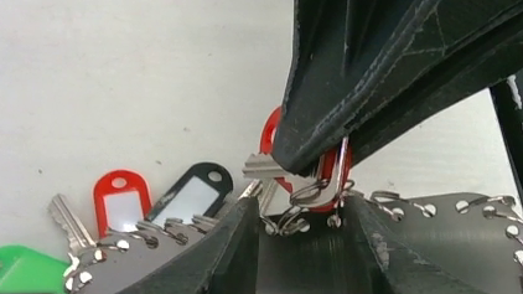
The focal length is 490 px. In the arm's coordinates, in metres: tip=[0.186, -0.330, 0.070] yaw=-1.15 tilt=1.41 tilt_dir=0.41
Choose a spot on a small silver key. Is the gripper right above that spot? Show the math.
Small silver key: pixel (61, 212)
Going straight down, the gripper lands at: (299, 205)
Offset right in the image: about -0.096 m
Offset up in the image: about 0.019 m
Image right, in the arm's axes = (cos(yaw), sin(yaw)) = (cos(-1.15), sin(-1.15)) = (0.408, -0.913)
Image up, in the arm's axes = (-sin(yaw), cos(yaw)) = (0.913, 0.408)
Move = offset right * image right + offset up * image up = -0.096 * (0.408, -0.913) + 0.019 * (0.913, 0.408) = (-0.022, 0.095) m
Target = tip + move = (0.186, -0.330) + (-0.022, 0.095) = (0.164, -0.235) m
Length of the move = sqrt((-0.022)^2 + 0.095^2) = 0.098 m
Lined up (within 0.02 m)? 0.098 >= 0.02, so no
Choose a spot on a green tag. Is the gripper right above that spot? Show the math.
Green tag: pixel (11, 268)
Going straight down, the gripper lands at: (299, 205)
Offset right in the image: about -0.107 m
Offset up in the image: about -0.007 m
Image right, in the arm's axes = (cos(yaw), sin(yaw)) = (cos(-1.15), sin(-1.15)) = (0.408, -0.913)
Image up, in the arm's axes = (-sin(yaw), cos(yaw)) = (0.913, 0.408)
Move = offset right * image right + offset up * image up = -0.107 * (0.408, -0.913) + (-0.007) * (0.913, 0.408) = (-0.050, 0.095) m
Target = tip + move = (0.186, -0.330) + (-0.050, 0.095) = (0.136, -0.235) m
Length of the move = sqrt((-0.050)^2 + 0.095^2) = 0.107 m
Lined up (within 0.02 m)? 0.107 >= 0.02, so no
